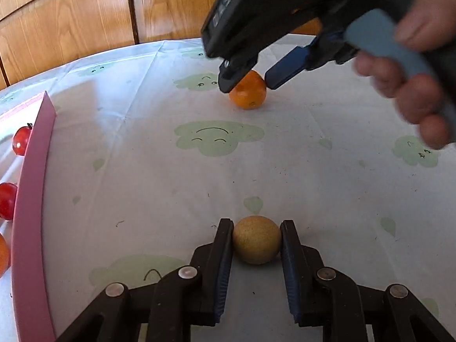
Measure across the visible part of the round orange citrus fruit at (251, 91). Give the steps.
Physical span ≈ 3.2 cm
Endpoints: (238, 106), (263, 79)
Span in pixels = √((263 - 238)² + (106 - 79)²) = 37 px
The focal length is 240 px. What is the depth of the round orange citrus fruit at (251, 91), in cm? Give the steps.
Distance = focal length × physical span / span in pixels = 240 × 3.2 / 37 = 20.8 cm
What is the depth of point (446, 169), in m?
0.17
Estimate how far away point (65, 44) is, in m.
0.32
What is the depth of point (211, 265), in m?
0.08
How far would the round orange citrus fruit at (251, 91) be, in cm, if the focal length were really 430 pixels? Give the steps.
Distance = focal length × physical span / span in pixels = 430 × 3.2 / 37 = 37.2 cm
